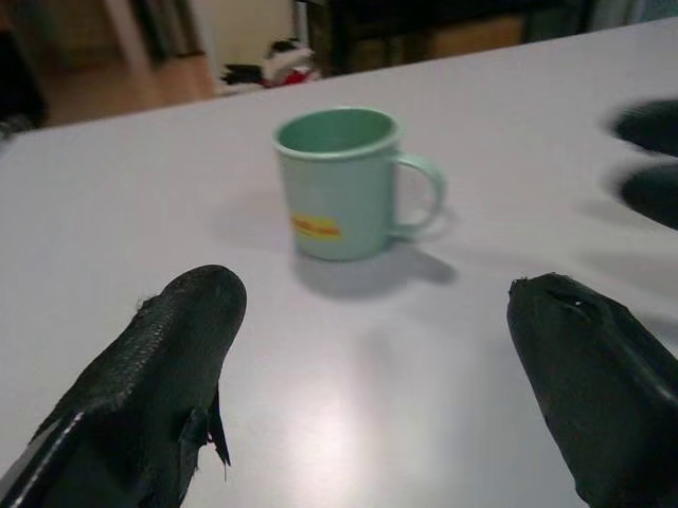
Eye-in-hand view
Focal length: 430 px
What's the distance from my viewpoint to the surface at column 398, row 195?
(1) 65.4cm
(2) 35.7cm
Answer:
2
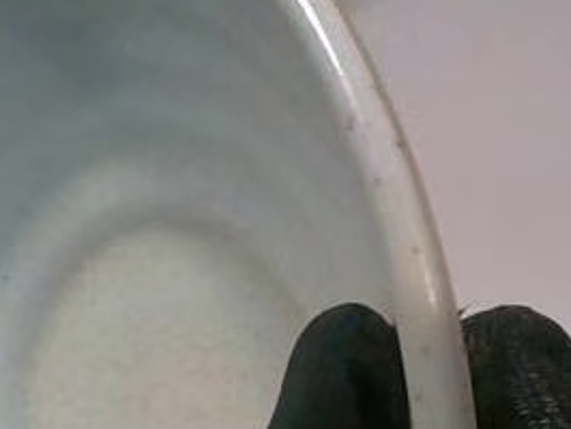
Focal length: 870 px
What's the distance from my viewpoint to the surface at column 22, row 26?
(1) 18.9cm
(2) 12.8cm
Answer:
2
